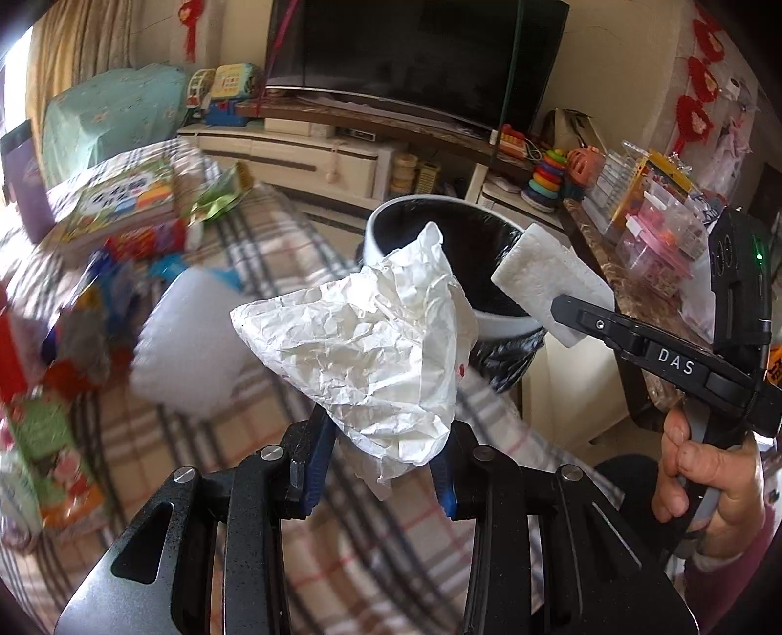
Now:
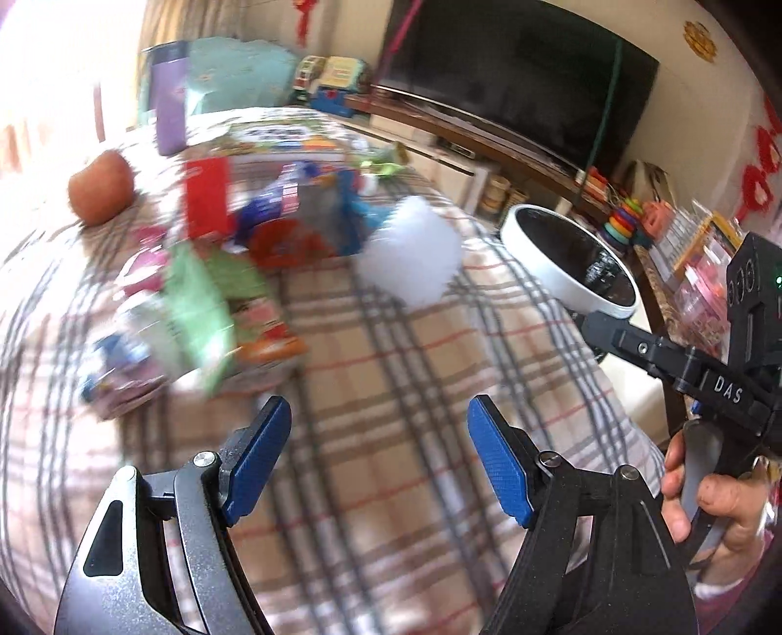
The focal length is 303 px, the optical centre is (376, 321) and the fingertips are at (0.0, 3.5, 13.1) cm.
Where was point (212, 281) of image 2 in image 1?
[21, 445]
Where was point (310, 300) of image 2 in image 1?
[118, 424]
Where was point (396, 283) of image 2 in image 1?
[173, 392]
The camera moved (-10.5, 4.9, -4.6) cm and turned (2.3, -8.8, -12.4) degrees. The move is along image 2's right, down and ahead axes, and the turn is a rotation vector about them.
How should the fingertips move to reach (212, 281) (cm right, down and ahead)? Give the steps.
Match in image 1: (21, 445)
Lens distortion: too large to triangulate
Depth by eye: about 13.3 cm
Right of the camera: about -8.1 cm
Down from the camera: about -2.0 cm
From the fingertips = (right, down, depth) - fingertips = (-8.1, -2.0, 13.3) - (0.0, 3.5, 13.1) = (-8.1, -5.5, 0.2) cm
If I closed now, would that point be between the fingertips? no
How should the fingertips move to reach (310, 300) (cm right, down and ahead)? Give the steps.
Match in image 1: (118, 424)
Lens distortion: too large to triangulate
Depth by eye: about 19.6 cm
Right of the camera = (x - centre x) * depth / focal length = (310 - 376) * 19.6 / 303 = -4.3 cm
Down from the camera = (y - centre y) * depth / focal length = (300 - 321) * 19.6 / 303 = -1.4 cm
From the fingertips = (right, down, depth) - fingertips = (-4.3, -1.4, 19.6) - (0.0, 3.5, 13.1) = (-4.3, -4.9, 6.5) cm
If I closed now, would that point be between the fingertips? no
